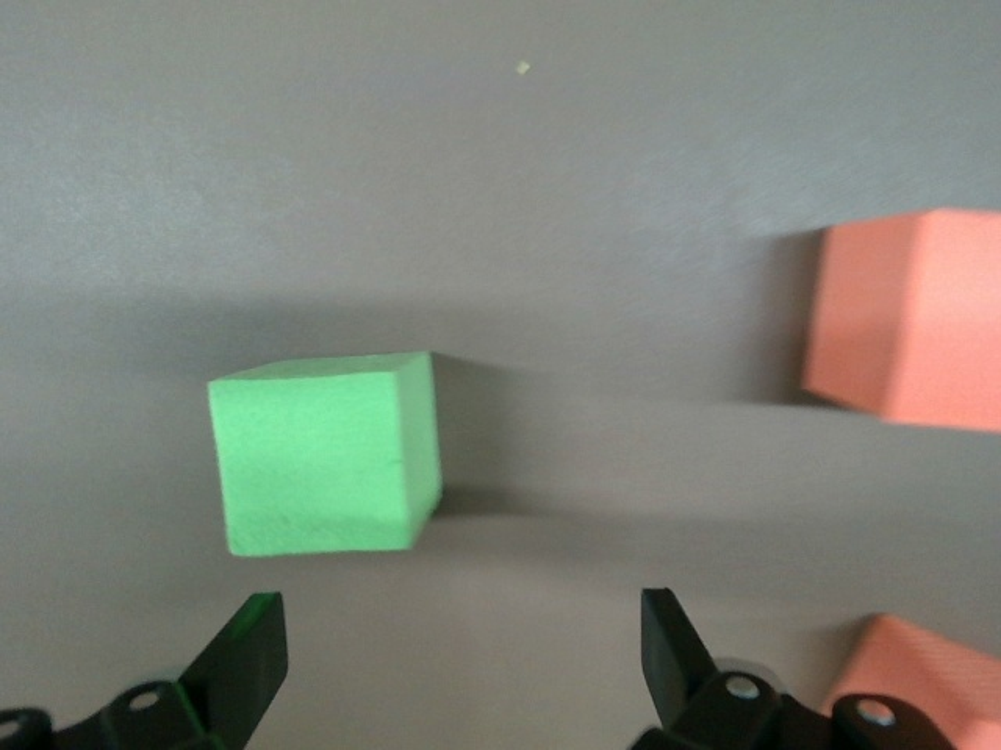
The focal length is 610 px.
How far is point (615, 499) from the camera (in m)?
0.245
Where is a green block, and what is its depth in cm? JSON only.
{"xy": [324, 441], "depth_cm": 18.4}
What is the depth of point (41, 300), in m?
0.247
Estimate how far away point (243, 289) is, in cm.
24.1
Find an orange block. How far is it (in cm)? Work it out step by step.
Position in the image: (904, 335)
Endpoints: (902, 216), (902, 421)
Size in pixels = 421 - 216 = 205 px
True size ≈ 6.1 cm
Depth = focal length * true size / size in pixels = 610 * 6.1 / 205 = 18.2 cm
